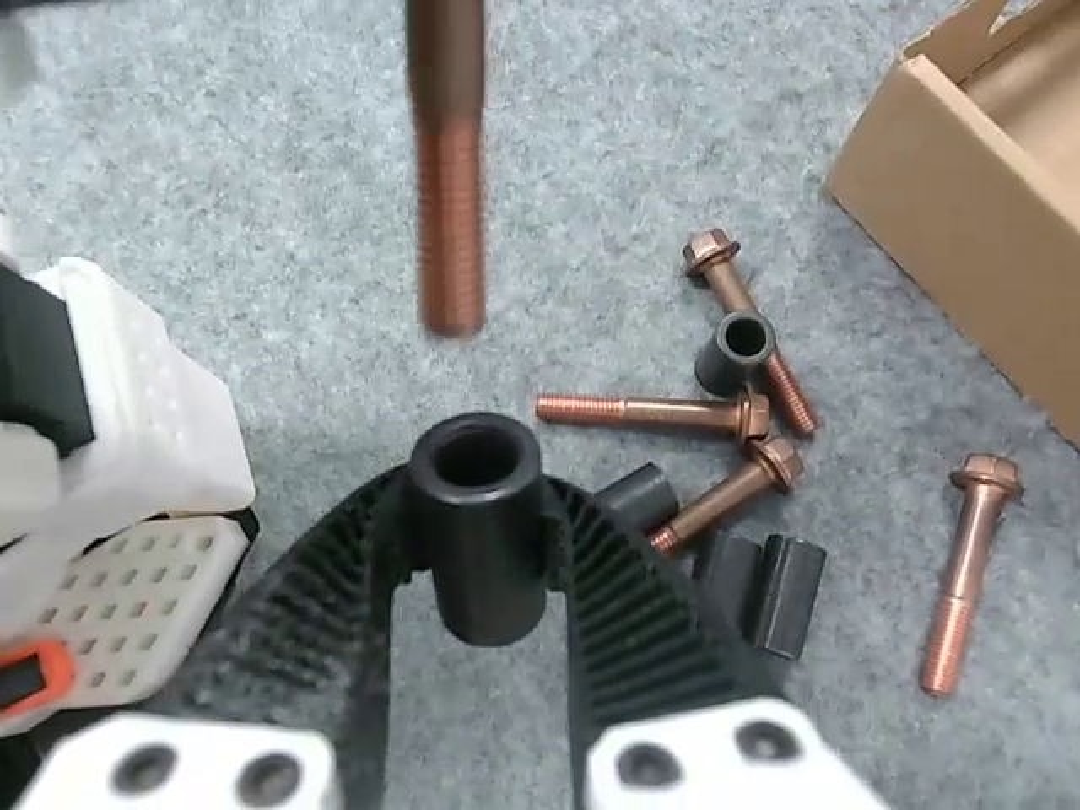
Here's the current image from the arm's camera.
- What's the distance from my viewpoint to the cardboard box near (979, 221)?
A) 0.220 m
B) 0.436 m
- A
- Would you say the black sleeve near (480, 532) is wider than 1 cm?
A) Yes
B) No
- A
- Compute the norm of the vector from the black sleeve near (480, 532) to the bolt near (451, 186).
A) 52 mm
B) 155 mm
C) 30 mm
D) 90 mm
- A
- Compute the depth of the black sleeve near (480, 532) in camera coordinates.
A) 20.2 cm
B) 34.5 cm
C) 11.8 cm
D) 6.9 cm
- C
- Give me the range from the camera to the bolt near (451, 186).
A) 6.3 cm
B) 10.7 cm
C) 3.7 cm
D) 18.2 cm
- B
